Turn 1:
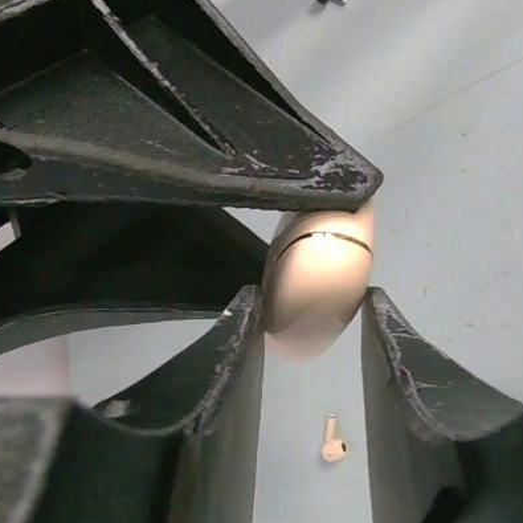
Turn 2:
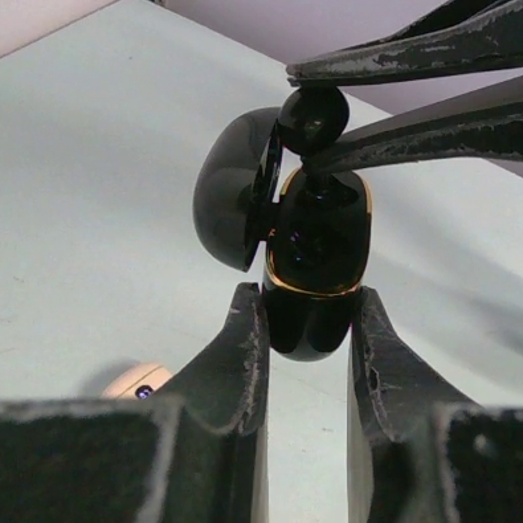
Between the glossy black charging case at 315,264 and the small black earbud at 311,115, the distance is three centimetres.
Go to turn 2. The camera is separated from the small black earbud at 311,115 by thirteen centimetres.
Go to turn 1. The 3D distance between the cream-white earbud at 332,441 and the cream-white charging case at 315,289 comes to thirty-one centimetres.
